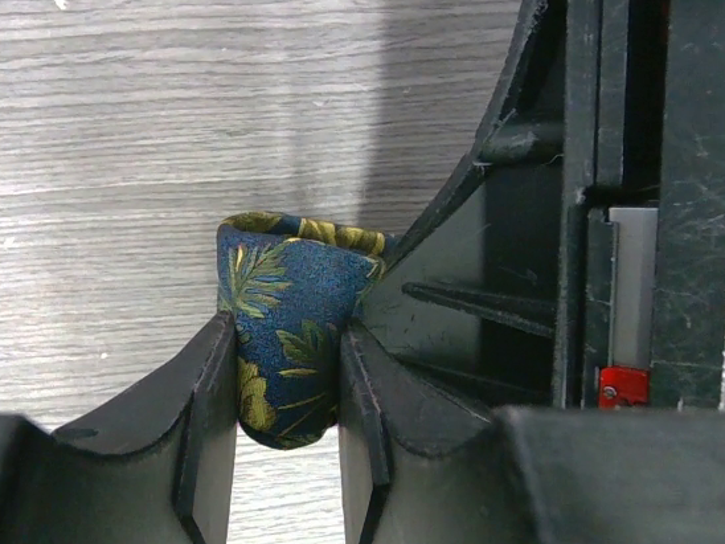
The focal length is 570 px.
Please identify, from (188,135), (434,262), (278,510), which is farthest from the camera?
(278,510)

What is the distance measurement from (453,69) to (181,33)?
0.279ft

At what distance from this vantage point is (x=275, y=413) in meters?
0.122

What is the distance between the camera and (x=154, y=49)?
16.4 centimetres

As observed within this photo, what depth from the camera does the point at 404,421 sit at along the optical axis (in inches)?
3.21

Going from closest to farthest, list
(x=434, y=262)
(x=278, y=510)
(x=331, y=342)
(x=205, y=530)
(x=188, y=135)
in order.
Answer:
(x=205, y=530), (x=331, y=342), (x=434, y=262), (x=188, y=135), (x=278, y=510)

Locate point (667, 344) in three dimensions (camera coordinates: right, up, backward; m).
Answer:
(0.048, -0.011, -0.096)

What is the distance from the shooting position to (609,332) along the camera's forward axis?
0.346 ft

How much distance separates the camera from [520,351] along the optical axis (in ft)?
0.448

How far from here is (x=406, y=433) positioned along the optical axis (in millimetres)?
75

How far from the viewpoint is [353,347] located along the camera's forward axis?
120mm

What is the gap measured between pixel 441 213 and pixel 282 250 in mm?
42

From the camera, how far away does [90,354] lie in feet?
0.569

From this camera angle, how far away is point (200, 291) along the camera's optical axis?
178 millimetres

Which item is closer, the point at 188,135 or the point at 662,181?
the point at 662,181

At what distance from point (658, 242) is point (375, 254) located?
3.09 inches

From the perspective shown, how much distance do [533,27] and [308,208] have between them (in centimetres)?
9.0

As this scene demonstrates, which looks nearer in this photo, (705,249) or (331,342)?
(705,249)

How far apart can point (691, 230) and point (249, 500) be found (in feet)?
0.522

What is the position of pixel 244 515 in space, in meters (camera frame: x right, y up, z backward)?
(-0.041, -0.084, -0.194)

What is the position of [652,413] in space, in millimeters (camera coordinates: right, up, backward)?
(18, -9, -37)

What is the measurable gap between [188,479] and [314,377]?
5.3cm
